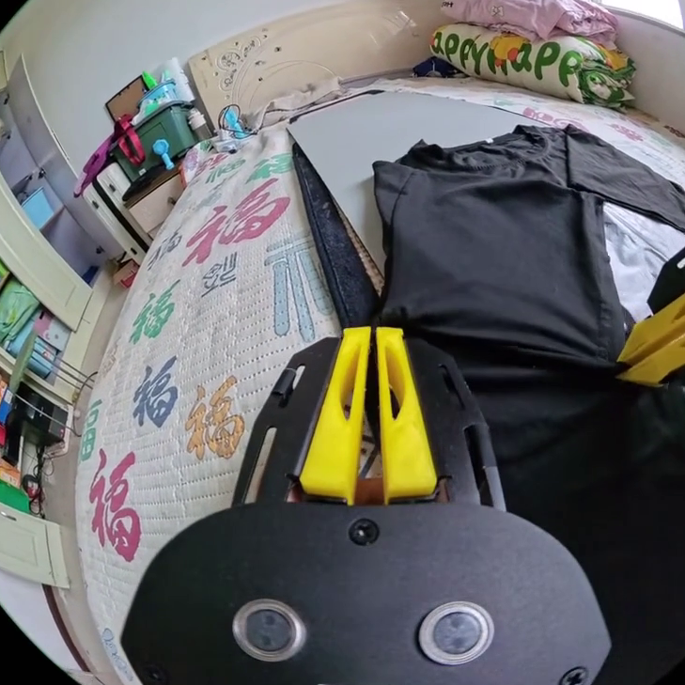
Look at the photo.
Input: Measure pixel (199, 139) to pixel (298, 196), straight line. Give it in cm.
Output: about 194.7 centimeters
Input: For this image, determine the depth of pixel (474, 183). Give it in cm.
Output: about 30.6 centimeters
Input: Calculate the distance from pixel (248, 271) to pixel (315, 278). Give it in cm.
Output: about 12.9 centimeters
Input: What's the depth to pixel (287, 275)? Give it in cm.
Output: about 35.2 centimeters
